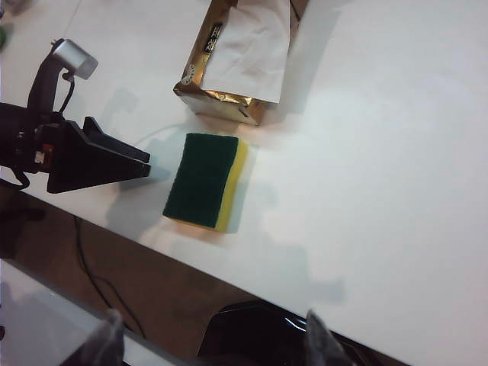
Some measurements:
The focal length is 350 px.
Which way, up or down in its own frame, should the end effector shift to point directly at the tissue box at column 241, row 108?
Go down.

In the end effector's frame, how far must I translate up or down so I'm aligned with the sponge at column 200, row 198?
Shift 13.0 cm down.

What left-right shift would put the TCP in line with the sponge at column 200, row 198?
From here, 4.8 cm left.

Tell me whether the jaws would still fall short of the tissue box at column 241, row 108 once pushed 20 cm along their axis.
Yes

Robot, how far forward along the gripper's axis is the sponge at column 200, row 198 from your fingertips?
24.8 cm more.

